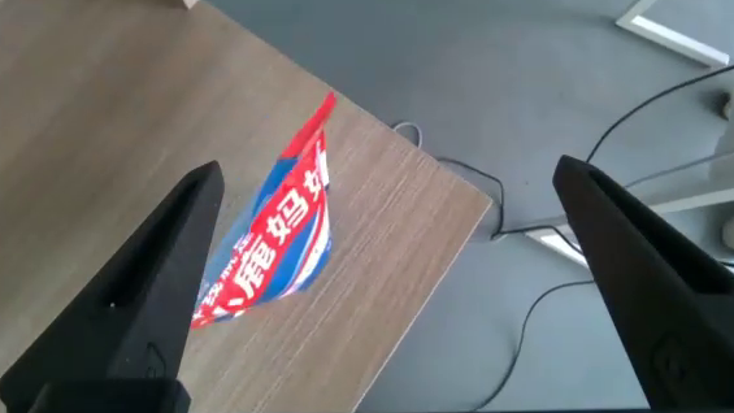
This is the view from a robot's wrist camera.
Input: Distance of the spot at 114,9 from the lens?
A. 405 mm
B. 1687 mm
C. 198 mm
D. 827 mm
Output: A. 405 mm
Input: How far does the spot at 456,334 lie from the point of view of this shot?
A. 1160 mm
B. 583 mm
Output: A. 1160 mm
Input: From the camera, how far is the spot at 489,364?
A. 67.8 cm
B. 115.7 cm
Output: B. 115.7 cm
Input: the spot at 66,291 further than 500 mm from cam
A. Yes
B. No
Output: B. No
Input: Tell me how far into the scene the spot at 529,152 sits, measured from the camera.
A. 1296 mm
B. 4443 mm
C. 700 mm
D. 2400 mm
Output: A. 1296 mm
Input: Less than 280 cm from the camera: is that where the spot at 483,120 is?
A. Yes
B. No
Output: A. Yes
